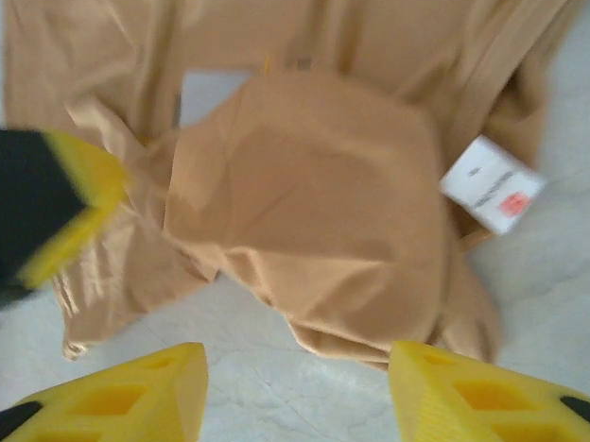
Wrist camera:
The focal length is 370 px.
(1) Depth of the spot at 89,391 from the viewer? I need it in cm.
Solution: Estimated at 6.9 centimeters.
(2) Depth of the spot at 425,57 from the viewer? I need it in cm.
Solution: Estimated at 17.7 centimeters.
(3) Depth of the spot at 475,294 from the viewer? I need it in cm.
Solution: Estimated at 16.5 centimeters.
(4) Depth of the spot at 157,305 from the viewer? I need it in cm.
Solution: Estimated at 28.9 centimeters.
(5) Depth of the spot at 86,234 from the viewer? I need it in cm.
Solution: Estimated at 16.8 centimeters.
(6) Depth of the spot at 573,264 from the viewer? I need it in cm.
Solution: Estimated at 15.3 centimeters.
